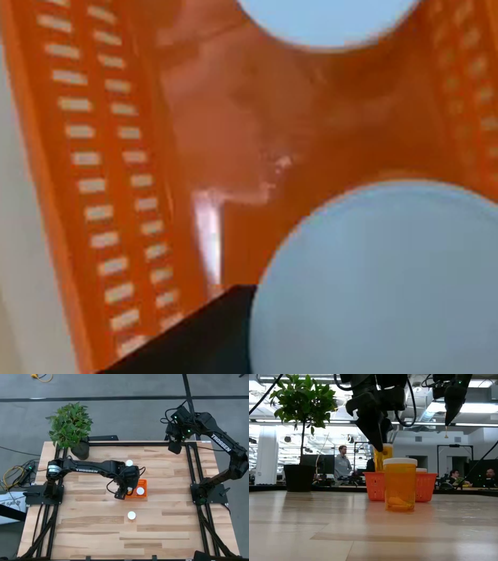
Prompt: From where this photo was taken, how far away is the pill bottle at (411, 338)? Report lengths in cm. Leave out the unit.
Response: 9.0

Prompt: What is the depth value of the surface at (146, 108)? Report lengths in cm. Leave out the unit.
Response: 21.8

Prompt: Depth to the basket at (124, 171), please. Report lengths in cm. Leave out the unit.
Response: 19.7

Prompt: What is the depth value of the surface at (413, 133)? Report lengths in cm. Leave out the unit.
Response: 20.5

